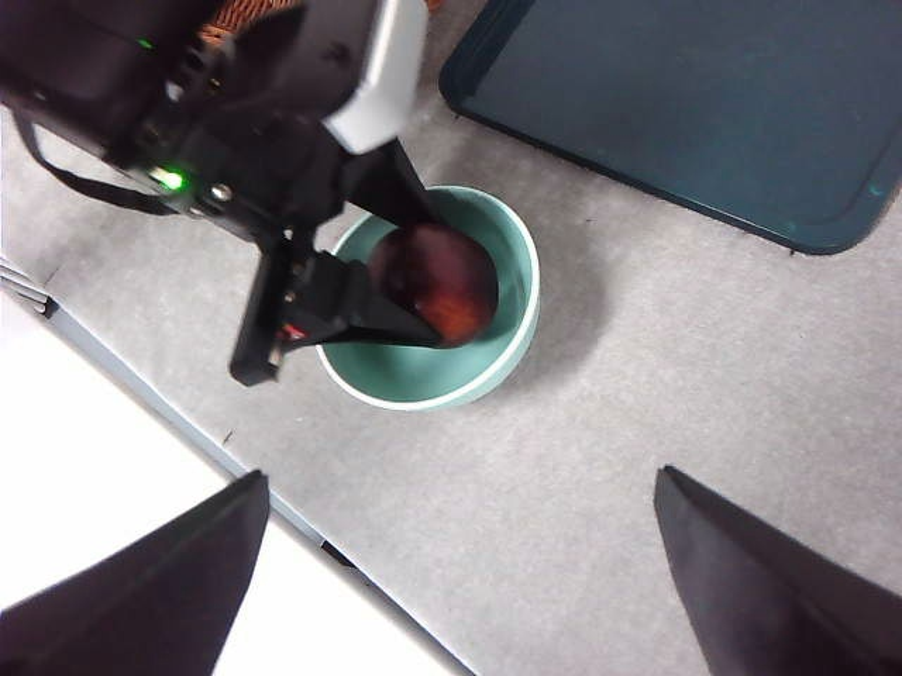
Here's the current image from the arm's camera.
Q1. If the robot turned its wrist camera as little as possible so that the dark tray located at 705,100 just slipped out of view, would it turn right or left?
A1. left

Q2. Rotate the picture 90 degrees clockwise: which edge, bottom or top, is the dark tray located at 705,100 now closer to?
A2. bottom

